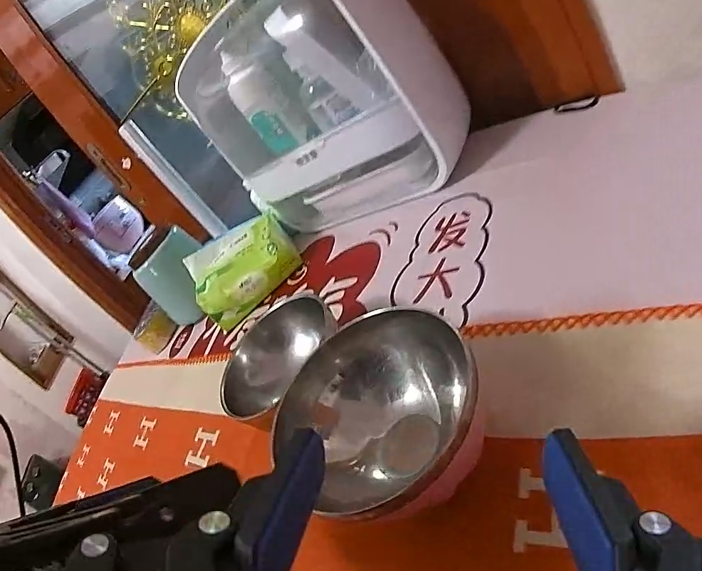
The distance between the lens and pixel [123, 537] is 96mm.
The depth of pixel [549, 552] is 158mm.
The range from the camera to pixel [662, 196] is 253mm.
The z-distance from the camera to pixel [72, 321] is 1665mm.
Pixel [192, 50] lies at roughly 440mm from the camera.
